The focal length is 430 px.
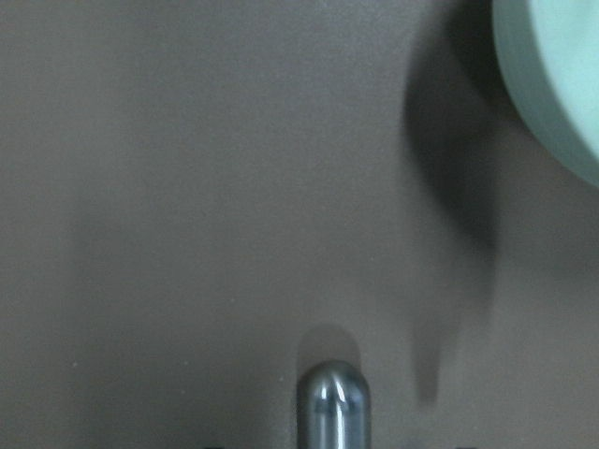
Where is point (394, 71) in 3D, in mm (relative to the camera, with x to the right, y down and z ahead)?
(34, -55, 155)

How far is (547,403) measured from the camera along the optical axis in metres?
0.172

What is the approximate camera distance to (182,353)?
161 mm

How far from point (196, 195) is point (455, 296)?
0.104 m

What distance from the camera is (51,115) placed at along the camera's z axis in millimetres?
150

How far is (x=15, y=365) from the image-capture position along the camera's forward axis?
0.157 m

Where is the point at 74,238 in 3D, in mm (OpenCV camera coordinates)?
(-81, 6, 154)

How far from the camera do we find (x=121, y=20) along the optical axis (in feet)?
0.486

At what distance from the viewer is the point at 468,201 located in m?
0.162

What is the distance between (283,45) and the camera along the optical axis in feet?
0.500

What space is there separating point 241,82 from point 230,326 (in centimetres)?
8.9

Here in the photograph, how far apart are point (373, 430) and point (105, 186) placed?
0.136 m

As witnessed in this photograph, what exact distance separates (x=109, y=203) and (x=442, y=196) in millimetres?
121

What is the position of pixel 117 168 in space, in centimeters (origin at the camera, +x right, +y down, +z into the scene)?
(-6.5, -1.9, 15.3)

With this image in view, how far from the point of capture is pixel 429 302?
0.165 meters

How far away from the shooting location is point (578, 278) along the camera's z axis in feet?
0.551

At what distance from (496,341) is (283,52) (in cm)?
13.5
